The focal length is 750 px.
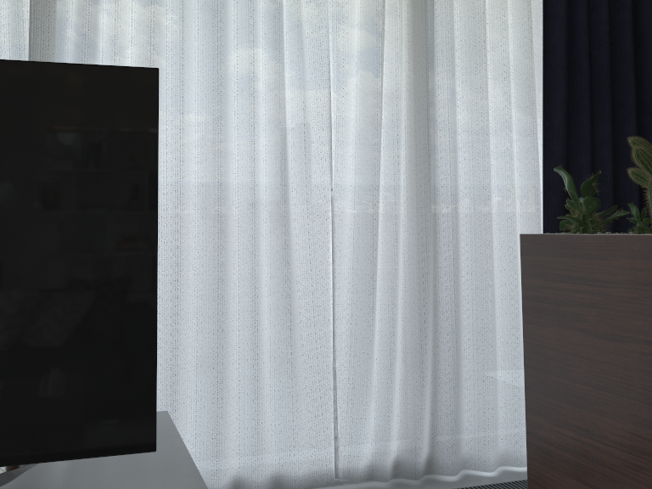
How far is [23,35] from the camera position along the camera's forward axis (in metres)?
2.54

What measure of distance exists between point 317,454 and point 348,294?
605mm

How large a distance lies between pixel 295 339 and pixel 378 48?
1161 mm

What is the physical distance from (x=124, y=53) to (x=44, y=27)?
28 centimetres

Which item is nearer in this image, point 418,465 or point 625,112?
point 418,465

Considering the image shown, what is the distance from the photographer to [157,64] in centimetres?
265

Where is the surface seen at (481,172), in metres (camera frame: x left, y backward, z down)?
(-0.64, -3.07, -0.29)

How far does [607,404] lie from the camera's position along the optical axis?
78.1 inches

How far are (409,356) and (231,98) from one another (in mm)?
1230

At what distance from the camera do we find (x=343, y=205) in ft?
9.57

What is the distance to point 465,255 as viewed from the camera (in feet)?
10.3

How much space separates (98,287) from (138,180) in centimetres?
21

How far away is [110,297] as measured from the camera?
1362mm

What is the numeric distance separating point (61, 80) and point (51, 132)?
98mm

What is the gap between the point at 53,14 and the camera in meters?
2.55

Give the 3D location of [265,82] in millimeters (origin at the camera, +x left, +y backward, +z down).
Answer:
(233, -2828, -619)

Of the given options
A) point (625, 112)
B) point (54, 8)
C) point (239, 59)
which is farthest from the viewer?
point (625, 112)

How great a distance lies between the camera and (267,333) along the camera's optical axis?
2854mm

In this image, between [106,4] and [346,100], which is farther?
[346,100]

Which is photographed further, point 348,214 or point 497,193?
point 497,193

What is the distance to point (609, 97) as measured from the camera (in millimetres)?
3206

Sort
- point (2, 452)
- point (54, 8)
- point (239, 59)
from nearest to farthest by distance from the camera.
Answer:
point (2, 452) < point (54, 8) < point (239, 59)

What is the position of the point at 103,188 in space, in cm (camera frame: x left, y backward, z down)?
(40, -135, -10)
